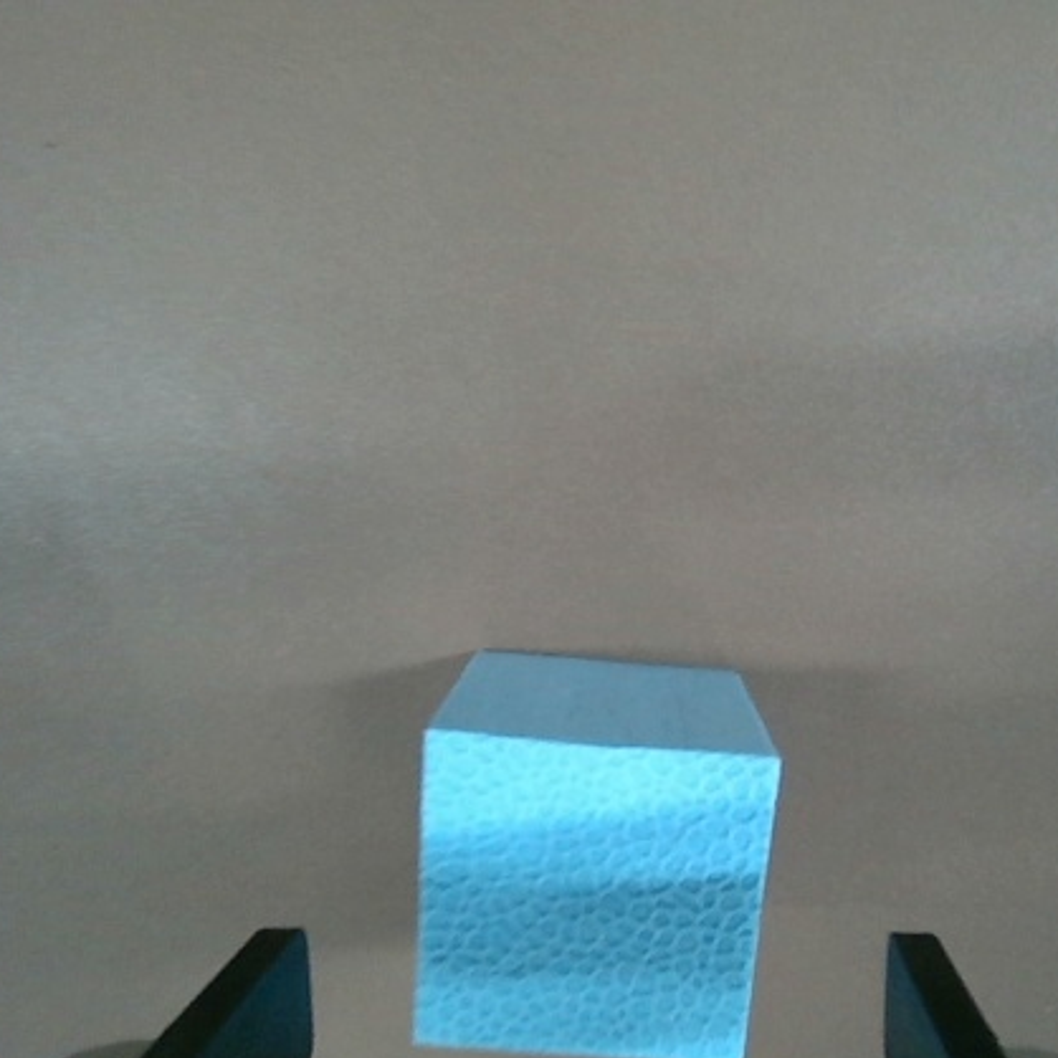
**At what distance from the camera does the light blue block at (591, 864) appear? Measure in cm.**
The camera is 16.6 centimeters from the light blue block at (591, 864).

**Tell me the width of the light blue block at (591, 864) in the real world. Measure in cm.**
5.9 centimeters, roughly.

